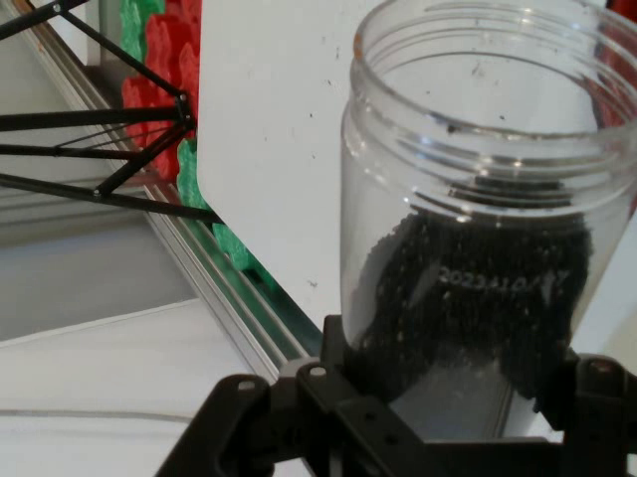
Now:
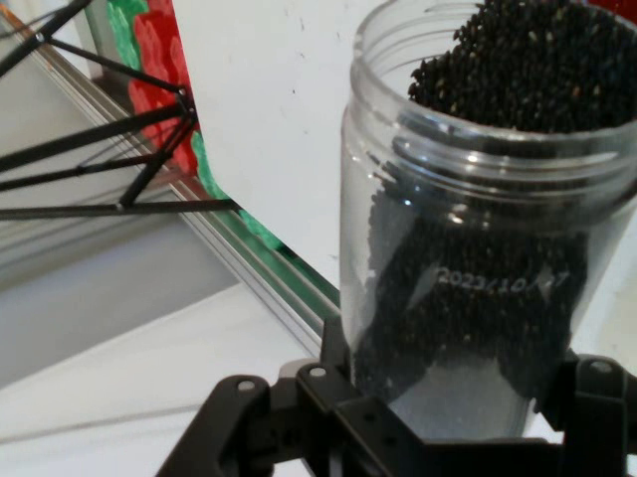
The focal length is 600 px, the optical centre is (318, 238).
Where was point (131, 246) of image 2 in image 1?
[92, 240]
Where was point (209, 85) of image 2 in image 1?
[219, 94]
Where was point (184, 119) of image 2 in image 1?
[177, 125]
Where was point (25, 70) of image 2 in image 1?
[11, 46]
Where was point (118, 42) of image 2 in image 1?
[125, 37]
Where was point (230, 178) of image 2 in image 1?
[216, 186]
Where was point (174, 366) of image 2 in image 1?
[115, 368]
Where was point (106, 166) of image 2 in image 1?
[84, 153]
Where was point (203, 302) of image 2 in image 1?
[156, 310]
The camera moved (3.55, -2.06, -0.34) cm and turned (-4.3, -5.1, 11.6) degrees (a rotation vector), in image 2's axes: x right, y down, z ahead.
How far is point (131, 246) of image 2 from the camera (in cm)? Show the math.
In image 1: (92, 240)
Lens distortion: small
Corrected for the turn = (92, 240) rotated by (4.3, 5.1, -11.6) degrees = (151, 235)
Shift in x = 151 - 131 = 20 px
Pixels from centre = 151 - 318 = -167 px
Depth = (focal length · move right - pixels from centre · move ahead) / shift = (600 · 3.55 - (-167) · (-0.34)) / 20 = (2130 - 56.78) / 20 = 2073.22 / 20 = 103.7 cm
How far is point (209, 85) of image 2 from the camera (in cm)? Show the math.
In image 1: (219, 94)
Lens distortion: small
Corrected for the turn = (219, 94) rotated by (4.3, 5.1, -11.6) degrees = (240, 66)
Shift in x = 240 - 209 = 31 px
Pixels from centre = 240 - 318 = -78 px
Depth = (focal length · move right - pixels from centre · move ahead) / shift = (600 · 3.55 - (-78) · (-0.34)) / 31 = (2130 - 26.52) / 31 = 2103.48 / 31 = 67.9 cm
